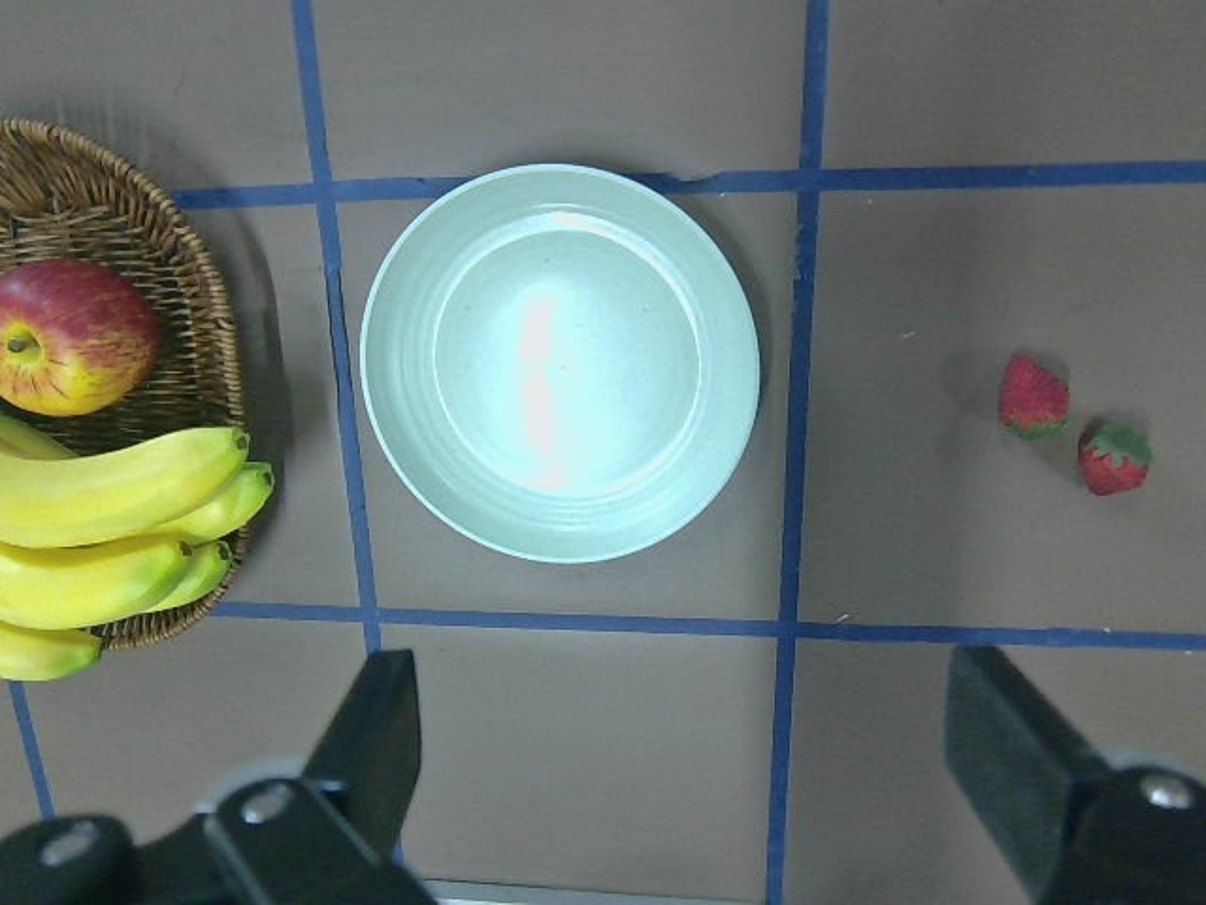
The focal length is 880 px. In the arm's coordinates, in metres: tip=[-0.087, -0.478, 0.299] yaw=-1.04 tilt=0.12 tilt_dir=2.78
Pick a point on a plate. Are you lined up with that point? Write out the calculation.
Plate: at (558, 340)
Where the gripper would land: (708, 365)
Offset right in the image ≈ -0.075 m
Offset up in the image ≈ 0.013 m
Image right, in the arm's axes = (cos(yaw), sin(yaw)) = (cos(-1.04), sin(-1.04)) = (0.506, -0.862)
Image up, in the arm's axes = (-sin(yaw), cos(yaw)) = (0.862, 0.506)
Move = offset right × image right + offset up × image up = -0.075 × (0.506, -0.862) + 0.013 × (0.862, 0.506) = (-0.027, 0.071) m
New position = tip + move = (-0.087, -0.478) + (-0.027, 0.071) = (-0.114, -0.407) m
Length of the move = √((-0.027)² + 0.071²) = 0.076 m
Lined up (within 0.02 m)? 0.076 ≥ 0.02, so no
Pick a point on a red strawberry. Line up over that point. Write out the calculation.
Red strawberry: at (1031, 404)
Where the gripper would land: (708, 365)
Offset right in the image ≈ 0.149 m
Offset up in the image ≈ -0.015 m
Image right, in the arm's axes = (cos(yaw), sin(yaw)) = (cos(-1.04), sin(-1.04)) = (0.506, -0.862)
Image up, in the arm's axes = (-sin(yaw), cos(yaw)) = (0.862, 0.506)
Move = offset right × image right + offset up × image up = 0.149 × (0.506, -0.862) + (-0.015) × (0.862, 0.506) = (0.062, -0.136) m
New position = tip + move = (-0.087, -0.478) + (0.062, -0.136) = (-0.025, -0.614) m
Length of the move = √(0.062² + (-0.136)²) = 0.149 m
Lined up already (within 0.02 m)? 0.149 ≥ 0.02, so no
